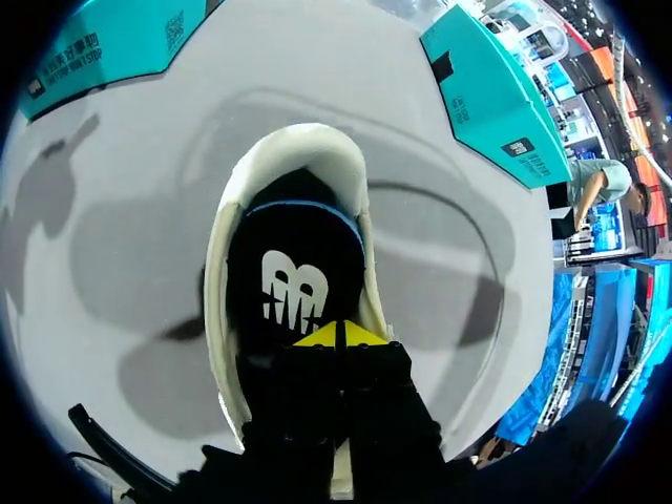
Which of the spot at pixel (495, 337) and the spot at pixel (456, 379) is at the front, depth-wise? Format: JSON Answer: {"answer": "spot at pixel (456, 379)"}
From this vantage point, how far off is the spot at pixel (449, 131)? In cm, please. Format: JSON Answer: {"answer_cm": 28.1}
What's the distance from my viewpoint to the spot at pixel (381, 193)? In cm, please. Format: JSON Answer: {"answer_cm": 21.4}
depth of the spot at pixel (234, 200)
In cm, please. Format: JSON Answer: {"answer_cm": 7.9}
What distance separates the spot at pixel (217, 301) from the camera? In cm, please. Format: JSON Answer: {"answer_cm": 7.8}
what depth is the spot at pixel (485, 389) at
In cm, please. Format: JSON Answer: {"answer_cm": 27.7}
